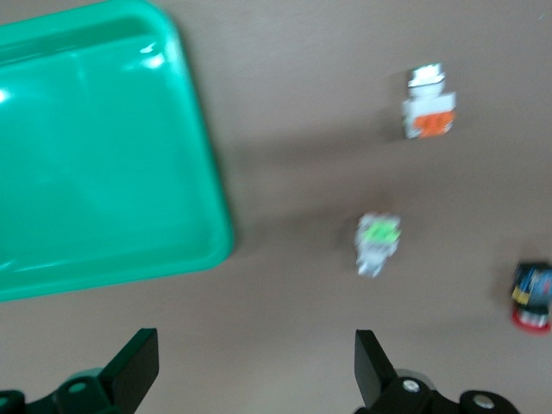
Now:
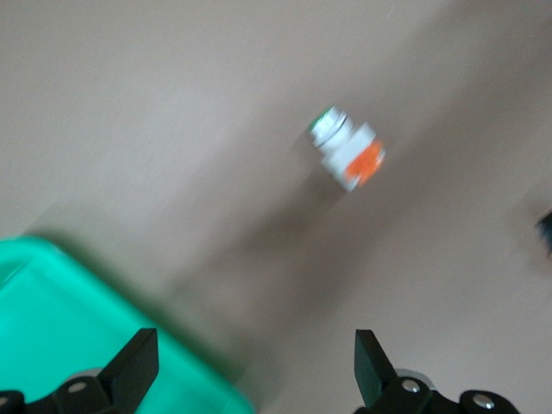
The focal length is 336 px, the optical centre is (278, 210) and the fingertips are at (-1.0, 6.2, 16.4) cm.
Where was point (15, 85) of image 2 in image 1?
out of view
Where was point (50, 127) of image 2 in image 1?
out of view
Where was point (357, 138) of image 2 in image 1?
[441, 100]
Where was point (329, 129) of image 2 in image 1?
[426, 79]
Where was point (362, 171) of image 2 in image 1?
[427, 127]
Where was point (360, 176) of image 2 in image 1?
[423, 130]
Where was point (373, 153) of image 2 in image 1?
[444, 119]
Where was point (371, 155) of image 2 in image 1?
[442, 120]
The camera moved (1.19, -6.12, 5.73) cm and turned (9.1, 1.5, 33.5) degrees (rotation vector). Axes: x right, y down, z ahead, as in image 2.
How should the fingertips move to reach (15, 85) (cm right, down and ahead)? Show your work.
Match in image 1: out of view, so can't triangulate
Depth by eye ≈ 24.7 cm
Right of the camera ≈ -19.6 cm
Down from the camera ≈ -9.3 cm
Offset = (right, down, depth) − fingertips = (-19.6, -9.3, 24.7) − (-1.0, 6.2, 16.4) = (-18.6, -15.5, 8.3) cm
Between the fingers? no
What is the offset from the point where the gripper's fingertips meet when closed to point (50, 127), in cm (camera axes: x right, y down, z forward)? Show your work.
Match in image 1: out of view, so can't triangulate
Depth by eye ≈ 25.5 cm
Right of the camera ≈ -17.6 cm
Down from the camera ≈ -6.4 cm
Offset = (right, down, depth) − fingertips = (-17.6, -6.4, 25.5) − (-1.0, 6.2, 16.4) = (-16.6, -12.6, 9.1) cm
Between the fingers? no
